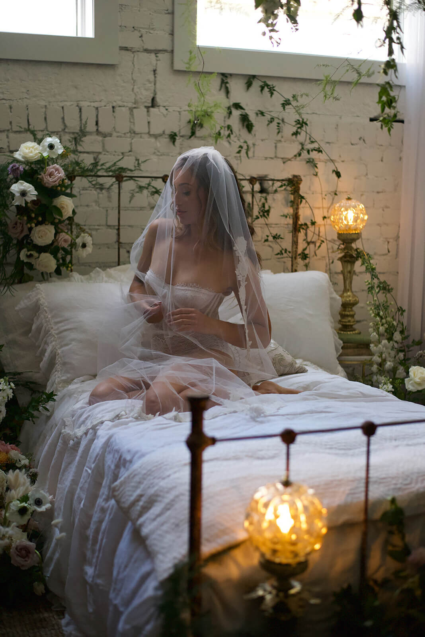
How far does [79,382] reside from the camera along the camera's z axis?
2.47 metres

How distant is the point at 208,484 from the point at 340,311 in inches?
94.8

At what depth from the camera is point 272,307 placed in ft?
9.71

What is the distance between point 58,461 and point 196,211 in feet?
3.62

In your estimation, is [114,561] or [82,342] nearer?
[114,561]

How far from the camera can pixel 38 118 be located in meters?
3.20

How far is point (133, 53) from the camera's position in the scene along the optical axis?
3.30 metres

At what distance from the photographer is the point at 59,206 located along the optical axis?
2.86 m

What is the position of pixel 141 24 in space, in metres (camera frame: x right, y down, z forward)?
(-0.39, -1.60, 3.28)

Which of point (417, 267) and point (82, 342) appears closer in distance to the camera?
point (82, 342)

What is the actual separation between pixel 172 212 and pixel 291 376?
2.78 ft

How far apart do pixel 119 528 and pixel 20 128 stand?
236cm

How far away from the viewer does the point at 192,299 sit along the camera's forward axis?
2.38 m

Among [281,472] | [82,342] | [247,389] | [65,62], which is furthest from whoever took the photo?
[65,62]

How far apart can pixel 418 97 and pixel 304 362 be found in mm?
1840

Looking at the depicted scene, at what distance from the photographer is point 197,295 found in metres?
2.39

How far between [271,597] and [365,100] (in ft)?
11.0

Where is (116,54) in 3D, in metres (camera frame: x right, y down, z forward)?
(-0.52, -1.42, 3.25)

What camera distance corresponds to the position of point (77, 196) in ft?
10.8

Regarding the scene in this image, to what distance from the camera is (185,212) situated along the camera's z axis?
2447 mm

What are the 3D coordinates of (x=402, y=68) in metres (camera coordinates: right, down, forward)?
(1.16, -1.53, 3.70)

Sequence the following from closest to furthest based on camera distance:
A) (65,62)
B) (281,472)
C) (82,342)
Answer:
(281,472)
(82,342)
(65,62)

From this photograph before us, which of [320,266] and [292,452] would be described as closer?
[292,452]
